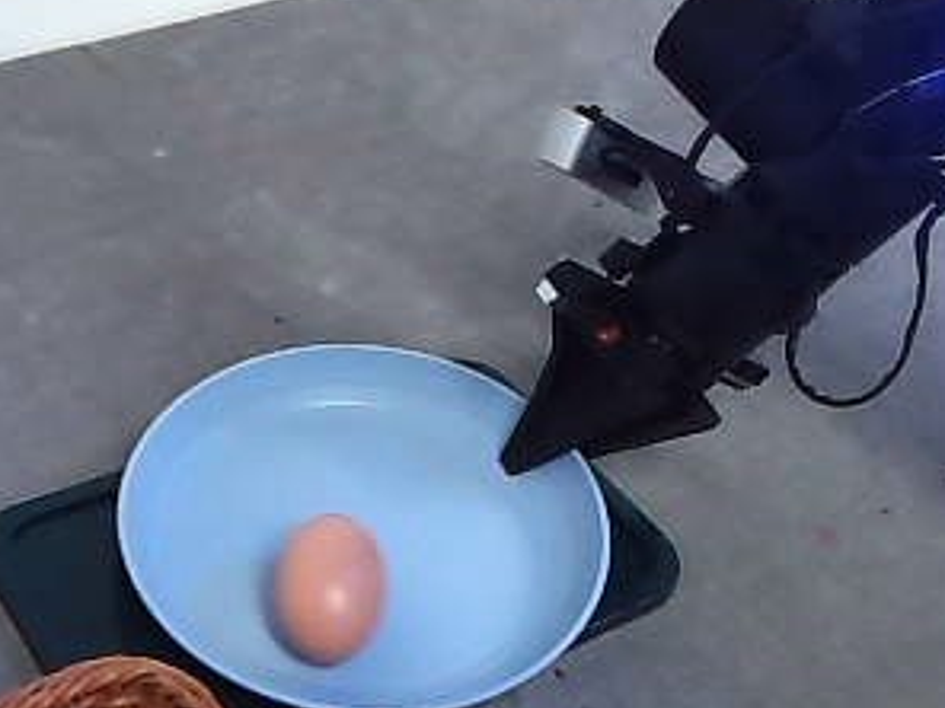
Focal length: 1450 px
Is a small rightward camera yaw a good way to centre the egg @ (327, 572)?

no

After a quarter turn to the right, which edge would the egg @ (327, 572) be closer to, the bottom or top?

top

